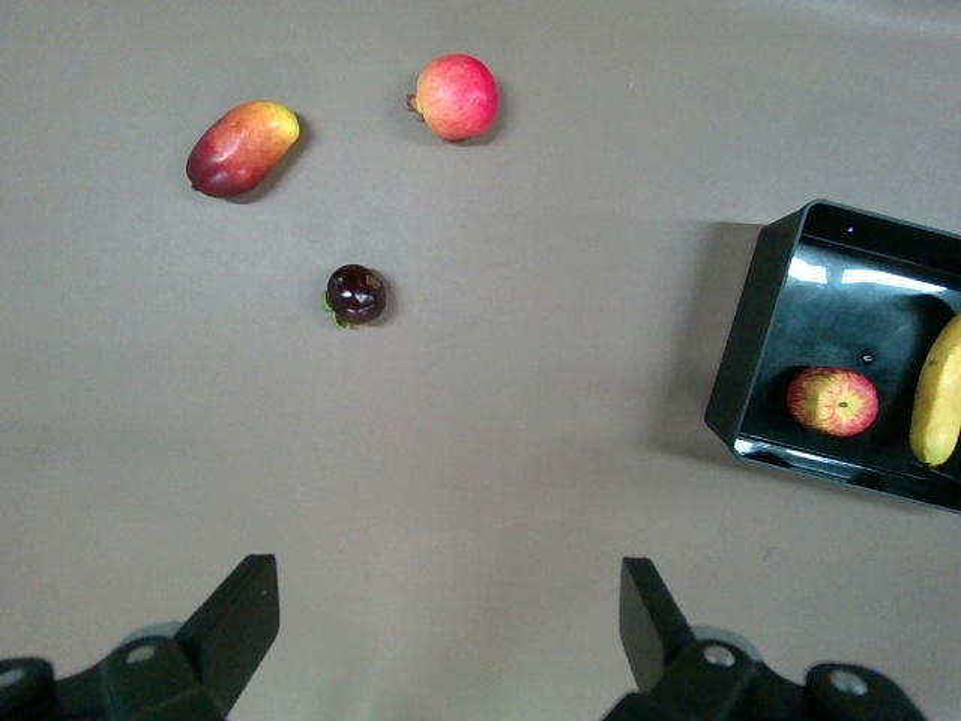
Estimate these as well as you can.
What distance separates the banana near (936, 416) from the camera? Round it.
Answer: 58cm
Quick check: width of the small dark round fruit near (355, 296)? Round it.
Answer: 6cm
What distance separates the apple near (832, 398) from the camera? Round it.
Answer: 56cm
